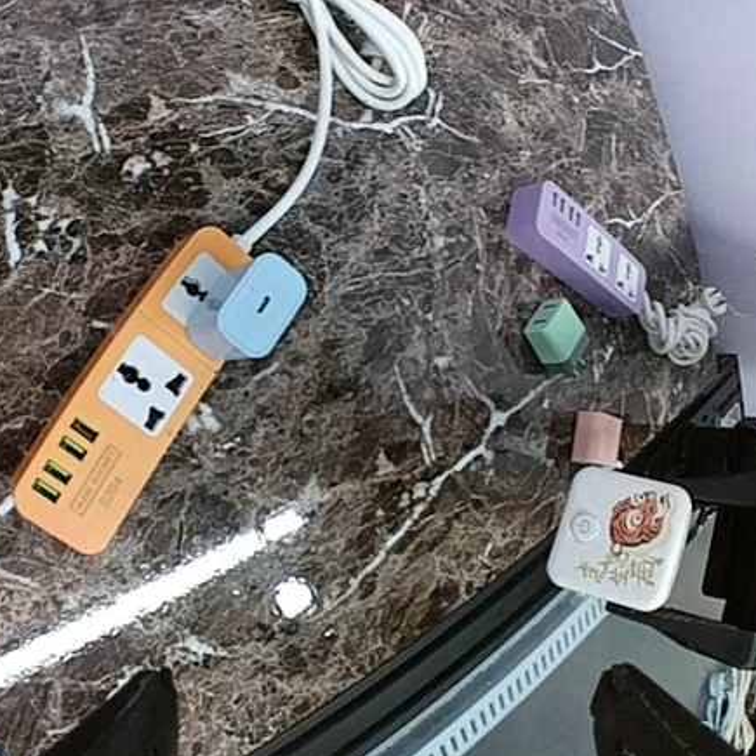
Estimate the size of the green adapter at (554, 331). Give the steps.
Real span ≈ 5.1 cm
Endpoints: (539, 308), (576, 365)
Apparent span = √((576 − 539)² + (365 − 308)²) = 68 px
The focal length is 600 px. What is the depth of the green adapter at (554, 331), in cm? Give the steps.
Depth = focal length × real span / apparent span = 600 × 5.1 / 68 = 45.0 cm
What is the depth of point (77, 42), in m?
0.25
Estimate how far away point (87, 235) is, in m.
0.26
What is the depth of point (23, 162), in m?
0.24
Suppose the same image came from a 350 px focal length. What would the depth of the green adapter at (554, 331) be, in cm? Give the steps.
Depth = focal length × real span / apparent span = 350 × 5.1 / 68 = 26.2 cm
